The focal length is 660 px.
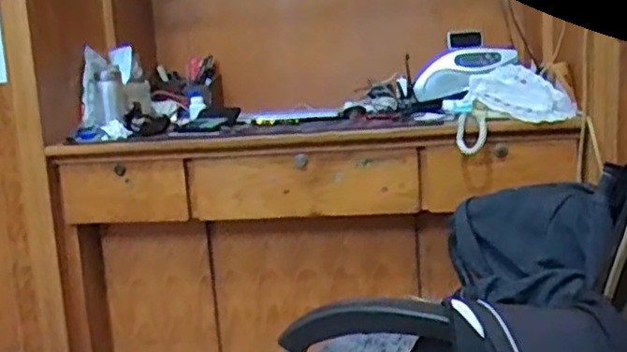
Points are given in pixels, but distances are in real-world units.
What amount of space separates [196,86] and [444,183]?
3.545ft

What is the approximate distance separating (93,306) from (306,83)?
965 mm

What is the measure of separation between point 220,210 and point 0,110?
599 millimetres

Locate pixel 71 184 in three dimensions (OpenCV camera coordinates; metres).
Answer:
(-0.601, 0.022, 1.639)

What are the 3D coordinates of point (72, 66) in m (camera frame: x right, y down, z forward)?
(-0.663, -0.303, 1.815)

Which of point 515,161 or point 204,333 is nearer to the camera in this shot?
point 515,161

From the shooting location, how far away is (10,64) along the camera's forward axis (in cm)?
166.8

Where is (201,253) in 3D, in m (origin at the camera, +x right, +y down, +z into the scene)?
(-0.291, 0.201, 1.718)

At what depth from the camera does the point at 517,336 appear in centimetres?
67.1

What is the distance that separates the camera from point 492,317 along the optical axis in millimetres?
688

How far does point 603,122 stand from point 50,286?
1381 mm

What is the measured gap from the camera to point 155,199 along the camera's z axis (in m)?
1.602

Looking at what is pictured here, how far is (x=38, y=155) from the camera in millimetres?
1694

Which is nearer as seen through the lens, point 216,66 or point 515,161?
point 515,161

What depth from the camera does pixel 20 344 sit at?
70.27 inches

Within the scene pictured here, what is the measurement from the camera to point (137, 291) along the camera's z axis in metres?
1.787

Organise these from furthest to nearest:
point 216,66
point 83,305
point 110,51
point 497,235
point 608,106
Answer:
point 216,66, point 110,51, point 83,305, point 608,106, point 497,235

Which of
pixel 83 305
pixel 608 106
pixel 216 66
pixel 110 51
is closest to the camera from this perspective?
pixel 608 106

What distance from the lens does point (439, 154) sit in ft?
4.786

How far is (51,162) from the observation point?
1.627 metres

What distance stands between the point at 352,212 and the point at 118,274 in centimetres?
66.9

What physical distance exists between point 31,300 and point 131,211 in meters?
0.397
